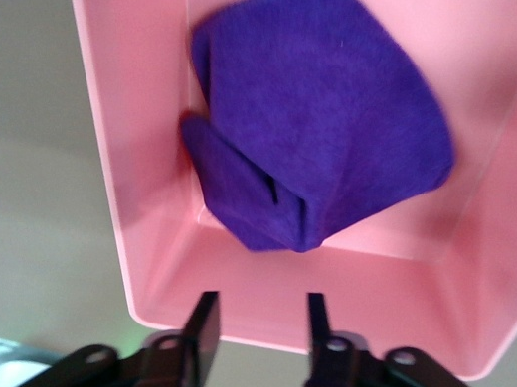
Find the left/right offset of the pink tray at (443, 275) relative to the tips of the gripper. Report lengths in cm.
14.3 centimeters to the right, roughly.
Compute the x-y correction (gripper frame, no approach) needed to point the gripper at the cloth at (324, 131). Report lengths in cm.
That's 3.3 centimeters to the right and 7.8 centimeters up.
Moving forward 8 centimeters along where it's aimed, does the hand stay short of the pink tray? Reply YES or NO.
YES.
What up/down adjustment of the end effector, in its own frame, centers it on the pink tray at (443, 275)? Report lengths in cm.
In gripper coordinates, the vertical correction needed to align with the pink tray at (443, 275) is 4.5 centimeters down.
